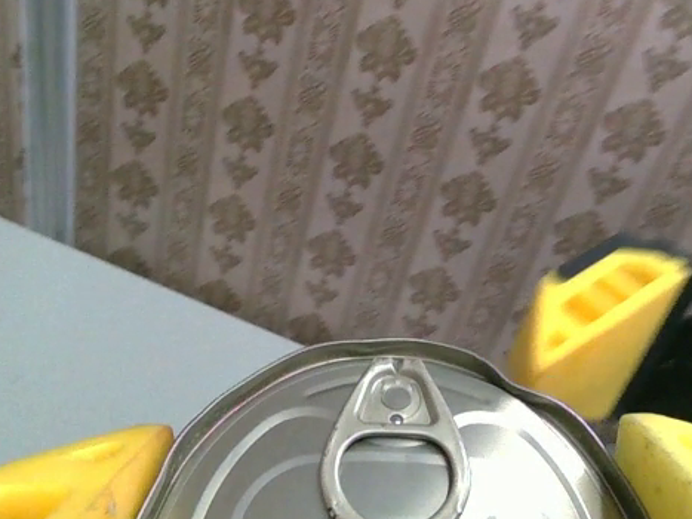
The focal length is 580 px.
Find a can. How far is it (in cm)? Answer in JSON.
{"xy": [378, 464], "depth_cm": 8.4}
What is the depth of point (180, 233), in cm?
79.7
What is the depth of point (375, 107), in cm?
66.4
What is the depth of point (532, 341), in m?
0.15
